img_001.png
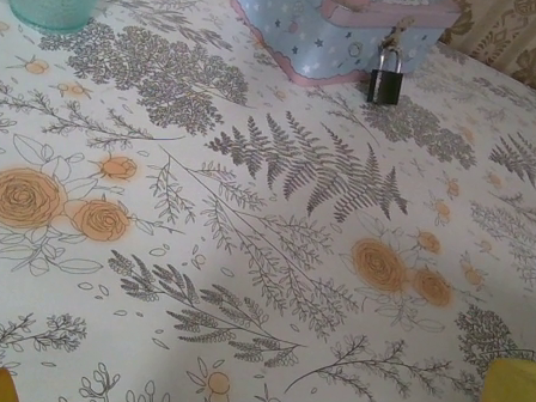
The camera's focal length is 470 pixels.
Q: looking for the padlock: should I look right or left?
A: right
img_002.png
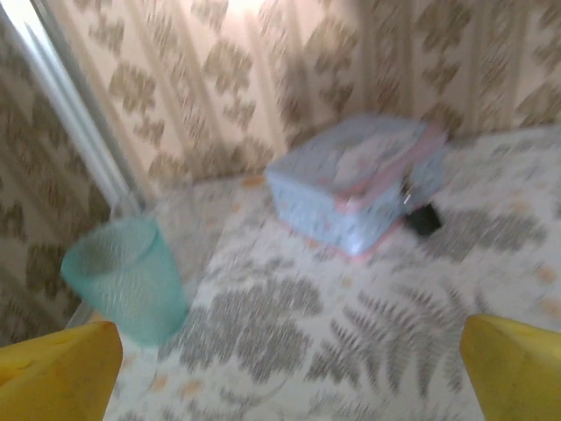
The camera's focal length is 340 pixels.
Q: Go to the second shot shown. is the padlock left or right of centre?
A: right
